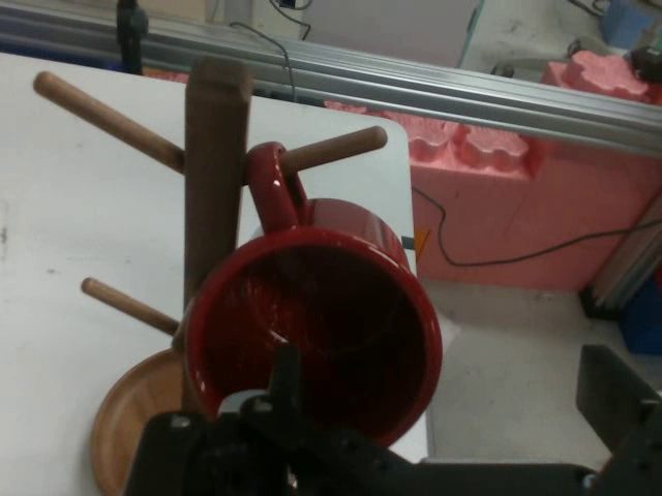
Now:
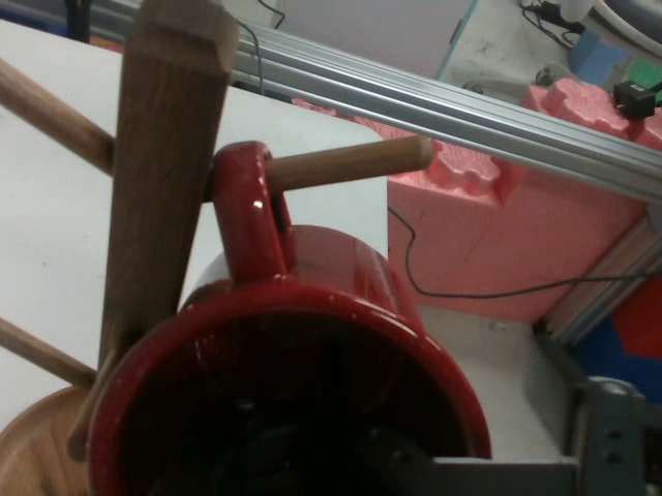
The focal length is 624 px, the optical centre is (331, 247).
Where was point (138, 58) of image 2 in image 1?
[195, 101]
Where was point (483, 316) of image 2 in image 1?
[529, 288]
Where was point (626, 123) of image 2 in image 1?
[645, 87]
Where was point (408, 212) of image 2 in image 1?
[442, 193]
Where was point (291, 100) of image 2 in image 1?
[323, 103]
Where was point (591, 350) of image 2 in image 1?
[638, 311]
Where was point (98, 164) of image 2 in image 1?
[174, 167]
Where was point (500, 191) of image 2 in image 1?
[530, 165]
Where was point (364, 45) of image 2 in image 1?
[386, 44]
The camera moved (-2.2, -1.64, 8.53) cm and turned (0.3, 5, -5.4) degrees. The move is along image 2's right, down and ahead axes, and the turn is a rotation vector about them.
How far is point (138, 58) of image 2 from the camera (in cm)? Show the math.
In image 1: (195, 101)
Lens distortion: small
Without the rotation = (195, 101) rotated by (-0.3, -5, 5.4) degrees = (152, 86)
Parallax in y = 86 - 58 = 28 px
Pixels from centre = 86 - 247 = -161 px
Depth = (focal length * move down - pixels from centre * move ahead) / parallax = (624 * (-1.64) - (-161) * 8.53) / 28 = (-1023.36 - (-1373.33)) / 28 = 349.97 / 28 = 12.5 cm
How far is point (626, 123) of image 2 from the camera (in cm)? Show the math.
In image 1: (645, 87)
Lens distortion: small
Without the rotation = (645, 87) rotated by (-0.3, -5, 5.4) degrees = (592, 123)
Parallax in x = 592 - 626 = -34 px
Pixels from centre = 592 - 331 = 261 px
Depth = (focal length * move right - pixels from centre * move ahead) / parallax = (624 * (-2.2) - 261 * 8.53) / (-34) = (-1372.8 - 2226.33) / (-34) = -3599.13 / (-34) = 105.9 cm
